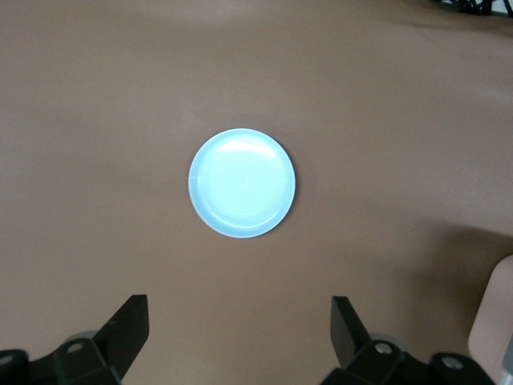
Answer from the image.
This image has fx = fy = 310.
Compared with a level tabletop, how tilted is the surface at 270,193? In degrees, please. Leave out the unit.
5
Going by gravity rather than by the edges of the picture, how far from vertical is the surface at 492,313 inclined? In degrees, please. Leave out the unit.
10
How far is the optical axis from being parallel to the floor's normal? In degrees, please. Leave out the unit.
12
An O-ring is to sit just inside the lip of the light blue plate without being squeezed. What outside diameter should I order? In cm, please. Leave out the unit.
16.8
